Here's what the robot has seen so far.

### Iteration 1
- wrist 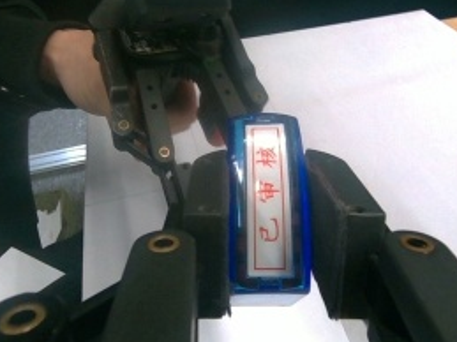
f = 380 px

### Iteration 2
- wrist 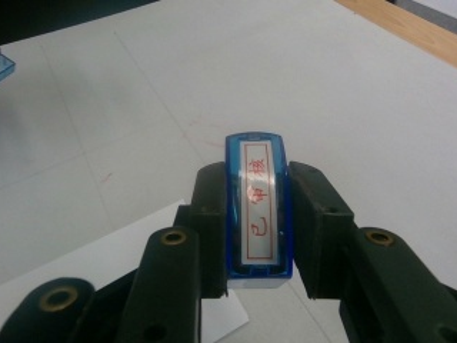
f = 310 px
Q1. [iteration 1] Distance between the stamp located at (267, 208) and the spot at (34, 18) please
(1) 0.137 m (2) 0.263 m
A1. (2)

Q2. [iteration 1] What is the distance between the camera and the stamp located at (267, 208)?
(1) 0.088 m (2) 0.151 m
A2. (1)

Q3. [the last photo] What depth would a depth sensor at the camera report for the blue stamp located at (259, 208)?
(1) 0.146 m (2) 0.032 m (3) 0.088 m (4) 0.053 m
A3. (3)

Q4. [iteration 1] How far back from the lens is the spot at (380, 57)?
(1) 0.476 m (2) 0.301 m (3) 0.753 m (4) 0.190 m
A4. (1)

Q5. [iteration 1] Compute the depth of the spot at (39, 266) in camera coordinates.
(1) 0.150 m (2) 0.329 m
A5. (2)

